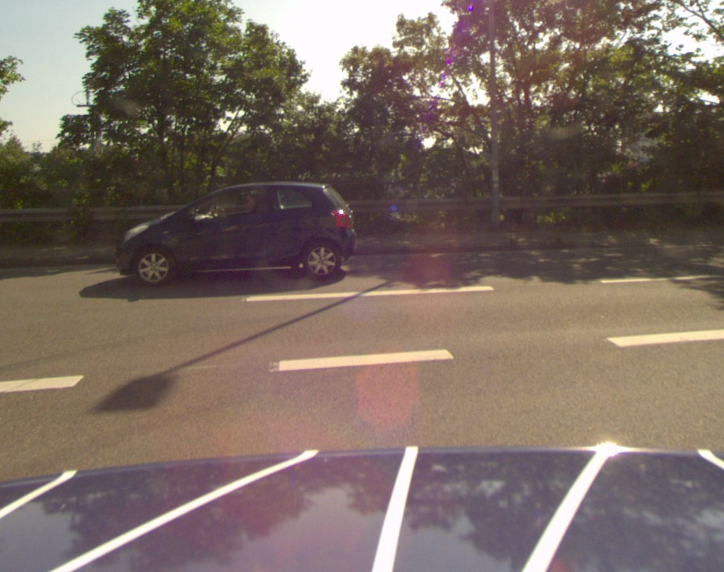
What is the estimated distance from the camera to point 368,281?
947cm

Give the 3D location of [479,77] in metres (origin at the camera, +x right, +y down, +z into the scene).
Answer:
(3.51, -6.13, 15.86)

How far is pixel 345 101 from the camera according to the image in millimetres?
14971

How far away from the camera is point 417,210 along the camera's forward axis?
14.0 metres

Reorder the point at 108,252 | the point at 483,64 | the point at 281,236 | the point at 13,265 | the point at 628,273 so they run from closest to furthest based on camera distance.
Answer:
the point at 281,236, the point at 628,273, the point at 13,265, the point at 108,252, the point at 483,64

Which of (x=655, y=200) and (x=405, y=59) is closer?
(x=655, y=200)

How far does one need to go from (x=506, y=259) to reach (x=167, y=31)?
382 inches

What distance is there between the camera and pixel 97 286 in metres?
10.1

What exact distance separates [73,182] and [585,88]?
13708mm

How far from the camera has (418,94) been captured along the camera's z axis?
15334 mm

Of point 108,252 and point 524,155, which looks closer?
point 108,252

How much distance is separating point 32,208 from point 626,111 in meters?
16.3

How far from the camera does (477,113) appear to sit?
50.4 feet

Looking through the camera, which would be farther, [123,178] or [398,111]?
[123,178]

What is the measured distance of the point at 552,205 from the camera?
14.1 meters

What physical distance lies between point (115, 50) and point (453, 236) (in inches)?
367

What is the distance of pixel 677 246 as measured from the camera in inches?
475

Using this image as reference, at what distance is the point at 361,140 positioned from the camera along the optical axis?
1513 centimetres

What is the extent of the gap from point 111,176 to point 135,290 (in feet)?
21.8

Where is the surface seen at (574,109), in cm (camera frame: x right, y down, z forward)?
(623, -505, 1552)

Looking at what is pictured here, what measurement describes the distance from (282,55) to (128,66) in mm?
3943

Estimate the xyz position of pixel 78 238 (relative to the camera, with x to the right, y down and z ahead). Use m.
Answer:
(-6.45, -1.19, 13.86)

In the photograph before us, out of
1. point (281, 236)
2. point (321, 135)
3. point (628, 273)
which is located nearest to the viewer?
point (281, 236)
